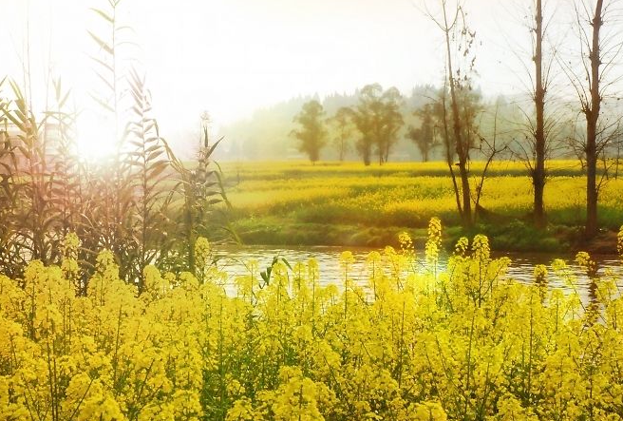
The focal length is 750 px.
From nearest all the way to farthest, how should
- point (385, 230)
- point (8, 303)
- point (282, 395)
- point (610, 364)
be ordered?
point (282, 395) < point (610, 364) < point (8, 303) < point (385, 230)

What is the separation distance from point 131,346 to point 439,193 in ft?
86.0

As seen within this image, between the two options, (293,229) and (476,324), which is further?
(293,229)

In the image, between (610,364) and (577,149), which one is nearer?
(610,364)

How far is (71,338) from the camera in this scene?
16.3 ft

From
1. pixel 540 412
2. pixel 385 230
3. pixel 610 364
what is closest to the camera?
pixel 540 412

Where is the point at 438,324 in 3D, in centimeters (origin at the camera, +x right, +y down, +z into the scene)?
(100, 90, 587)

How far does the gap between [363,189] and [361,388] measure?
26658 mm

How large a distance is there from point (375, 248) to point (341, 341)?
16.1m

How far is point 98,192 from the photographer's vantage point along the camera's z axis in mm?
7585

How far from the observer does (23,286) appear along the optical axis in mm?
7767

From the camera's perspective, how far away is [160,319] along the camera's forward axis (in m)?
5.43

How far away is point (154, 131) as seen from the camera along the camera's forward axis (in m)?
7.15

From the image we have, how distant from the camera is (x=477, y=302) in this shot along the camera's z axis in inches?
273

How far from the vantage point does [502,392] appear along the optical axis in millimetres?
5045

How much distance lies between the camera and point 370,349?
458 centimetres

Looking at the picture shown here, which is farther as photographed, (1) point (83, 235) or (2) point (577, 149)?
(2) point (577, 149)

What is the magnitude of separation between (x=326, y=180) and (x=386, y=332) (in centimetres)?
3279

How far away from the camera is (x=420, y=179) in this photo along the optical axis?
111 feet

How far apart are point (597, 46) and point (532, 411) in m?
15.9

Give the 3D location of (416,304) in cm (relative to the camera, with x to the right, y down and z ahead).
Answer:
(86, 77, 613)

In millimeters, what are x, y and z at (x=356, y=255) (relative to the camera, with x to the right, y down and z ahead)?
(1096, 1084, 18144)

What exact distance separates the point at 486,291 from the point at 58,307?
3792 millimetres
